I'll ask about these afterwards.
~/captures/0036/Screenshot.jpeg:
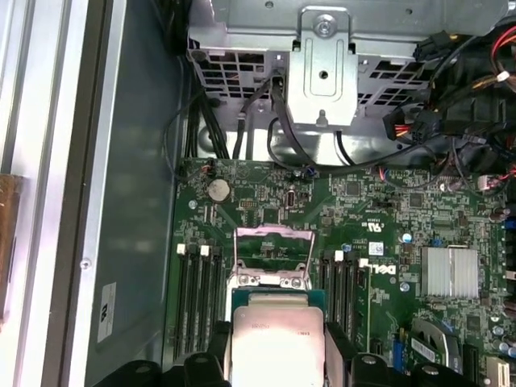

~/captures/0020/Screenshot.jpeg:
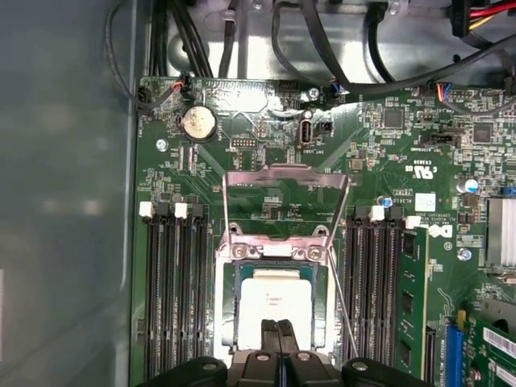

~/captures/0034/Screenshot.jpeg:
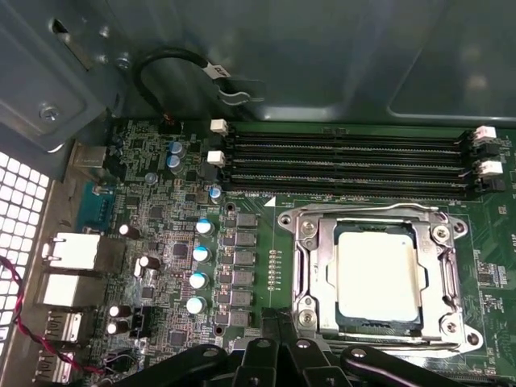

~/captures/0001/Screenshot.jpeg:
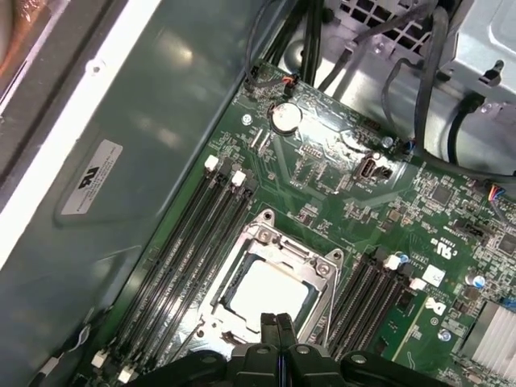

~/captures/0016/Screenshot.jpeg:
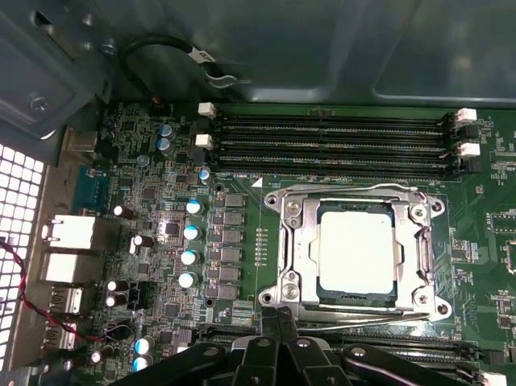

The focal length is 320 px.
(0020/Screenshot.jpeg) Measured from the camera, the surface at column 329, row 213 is 20.2 centimetres away.
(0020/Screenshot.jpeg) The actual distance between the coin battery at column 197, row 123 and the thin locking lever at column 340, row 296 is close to 13.9 centimetres.
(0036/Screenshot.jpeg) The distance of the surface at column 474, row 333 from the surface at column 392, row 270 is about 8.9 centimetres.
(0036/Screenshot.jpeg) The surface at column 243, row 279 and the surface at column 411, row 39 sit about 22.7 centimetres from each other.
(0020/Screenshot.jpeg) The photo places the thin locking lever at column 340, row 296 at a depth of 19.7 centimetres.
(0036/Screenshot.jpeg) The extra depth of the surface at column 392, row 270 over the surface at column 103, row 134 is 13.7 centimetres.
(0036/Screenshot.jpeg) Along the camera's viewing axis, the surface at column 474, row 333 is 27.8 centimetres out.
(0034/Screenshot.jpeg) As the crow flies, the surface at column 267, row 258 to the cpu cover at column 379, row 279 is 5.8 centimetres.
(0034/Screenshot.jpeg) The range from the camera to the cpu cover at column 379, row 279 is 16.0 centimetres.
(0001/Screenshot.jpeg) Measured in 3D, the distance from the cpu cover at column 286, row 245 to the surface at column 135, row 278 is 10.8 centimetres.
